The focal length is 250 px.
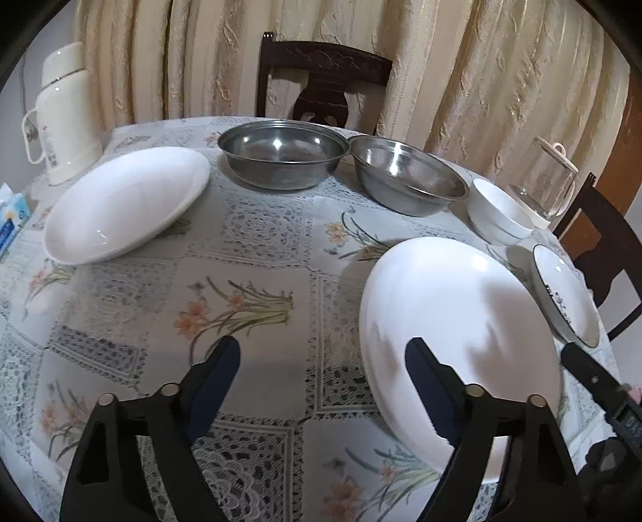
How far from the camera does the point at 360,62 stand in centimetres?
48.7

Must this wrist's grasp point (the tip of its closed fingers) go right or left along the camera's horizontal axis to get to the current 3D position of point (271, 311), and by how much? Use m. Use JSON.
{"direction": "left", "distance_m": 0.033}

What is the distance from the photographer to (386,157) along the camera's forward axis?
30.5 centimetres

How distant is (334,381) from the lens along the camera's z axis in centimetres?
13.7

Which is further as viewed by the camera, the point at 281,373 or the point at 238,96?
the point at 238,96

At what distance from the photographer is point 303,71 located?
542 millimetres

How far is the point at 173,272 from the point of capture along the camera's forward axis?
0.164 metres

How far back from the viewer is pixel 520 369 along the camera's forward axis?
6.27 inches

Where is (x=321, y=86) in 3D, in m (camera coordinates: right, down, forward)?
(-0.001, -0.521, 0.552)

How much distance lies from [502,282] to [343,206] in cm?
18.6

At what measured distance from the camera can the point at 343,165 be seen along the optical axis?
1.070 feet

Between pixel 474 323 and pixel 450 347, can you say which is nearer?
pixel 450 347

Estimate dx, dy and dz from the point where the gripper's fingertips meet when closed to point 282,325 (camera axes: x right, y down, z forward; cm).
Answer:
(-2.5, 0.0, 2.5)

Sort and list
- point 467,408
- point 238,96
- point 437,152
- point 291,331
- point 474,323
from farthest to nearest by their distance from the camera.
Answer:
point 437,152, point 238,96, point 474,323, point 291,331, point 467,408

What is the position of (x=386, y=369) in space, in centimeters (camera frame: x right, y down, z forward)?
(3.5, 5.3, 12.4)

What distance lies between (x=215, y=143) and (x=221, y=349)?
35.0 cm

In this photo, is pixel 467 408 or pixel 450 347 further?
pixel 450 347

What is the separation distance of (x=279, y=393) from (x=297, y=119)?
0.724 m

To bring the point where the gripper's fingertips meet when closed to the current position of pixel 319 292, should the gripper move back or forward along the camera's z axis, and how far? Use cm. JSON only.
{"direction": "forward", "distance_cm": 4.8}

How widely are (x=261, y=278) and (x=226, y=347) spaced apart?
87 mm

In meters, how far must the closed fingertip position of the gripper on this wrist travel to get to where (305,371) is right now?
0.027

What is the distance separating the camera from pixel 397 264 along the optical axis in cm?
17.3

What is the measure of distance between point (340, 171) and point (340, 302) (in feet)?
0.679

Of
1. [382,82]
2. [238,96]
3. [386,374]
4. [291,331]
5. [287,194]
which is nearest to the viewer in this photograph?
[386,374]

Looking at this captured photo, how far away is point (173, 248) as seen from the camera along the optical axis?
17.8cm

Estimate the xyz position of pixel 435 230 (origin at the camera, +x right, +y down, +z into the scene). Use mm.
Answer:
(136, -49, 268)

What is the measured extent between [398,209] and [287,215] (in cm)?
12.5
